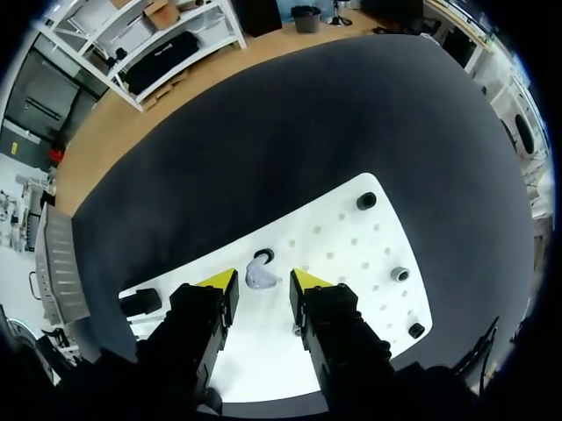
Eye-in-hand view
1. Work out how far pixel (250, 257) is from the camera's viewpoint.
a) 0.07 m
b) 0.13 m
b
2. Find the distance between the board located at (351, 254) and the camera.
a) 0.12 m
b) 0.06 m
a
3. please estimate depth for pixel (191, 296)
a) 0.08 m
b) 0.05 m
a
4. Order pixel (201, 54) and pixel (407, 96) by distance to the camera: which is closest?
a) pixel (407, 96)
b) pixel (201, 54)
a
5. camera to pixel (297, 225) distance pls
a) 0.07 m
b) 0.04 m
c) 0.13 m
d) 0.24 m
c
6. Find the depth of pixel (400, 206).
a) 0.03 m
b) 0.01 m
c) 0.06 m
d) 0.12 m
d
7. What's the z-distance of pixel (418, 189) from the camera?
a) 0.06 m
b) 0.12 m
b
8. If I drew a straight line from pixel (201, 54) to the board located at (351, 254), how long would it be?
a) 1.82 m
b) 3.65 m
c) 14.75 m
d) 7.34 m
a
